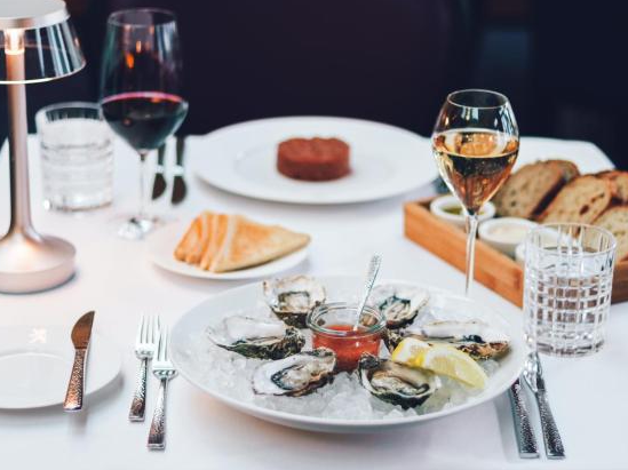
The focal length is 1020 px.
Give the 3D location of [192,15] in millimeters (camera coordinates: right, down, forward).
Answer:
(-300, -544, 2535)

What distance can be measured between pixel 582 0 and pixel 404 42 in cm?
152

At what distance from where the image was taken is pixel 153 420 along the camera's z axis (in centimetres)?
106

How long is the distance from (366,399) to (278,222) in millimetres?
672

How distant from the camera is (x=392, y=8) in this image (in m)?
2.51

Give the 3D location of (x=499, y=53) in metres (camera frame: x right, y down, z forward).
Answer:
(1.02, -1.00, 5.63)

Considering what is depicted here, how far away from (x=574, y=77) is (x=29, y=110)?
2407 mm

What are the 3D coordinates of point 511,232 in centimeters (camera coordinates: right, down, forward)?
(30, 0, 153)

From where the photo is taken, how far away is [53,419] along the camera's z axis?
1081 millimetres

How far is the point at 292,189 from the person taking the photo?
1.77 metres

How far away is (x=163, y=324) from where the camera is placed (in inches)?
51.9

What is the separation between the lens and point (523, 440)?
3.40 ft

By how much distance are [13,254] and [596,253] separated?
30.8 inches

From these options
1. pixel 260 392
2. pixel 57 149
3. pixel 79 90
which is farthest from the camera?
pixel 79 90

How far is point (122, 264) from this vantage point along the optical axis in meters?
1.50

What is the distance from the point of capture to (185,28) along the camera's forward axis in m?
2.55

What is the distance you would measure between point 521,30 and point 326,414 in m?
5.42

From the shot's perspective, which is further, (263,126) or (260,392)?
(263,126)

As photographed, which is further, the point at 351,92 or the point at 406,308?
the point at 351,92

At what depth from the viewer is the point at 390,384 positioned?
40.1 inches

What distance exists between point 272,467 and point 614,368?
0.45 metres

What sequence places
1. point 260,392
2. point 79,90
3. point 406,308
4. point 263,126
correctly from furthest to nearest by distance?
point 79,90 > point 263,126 > point 406,308 > point 260,392
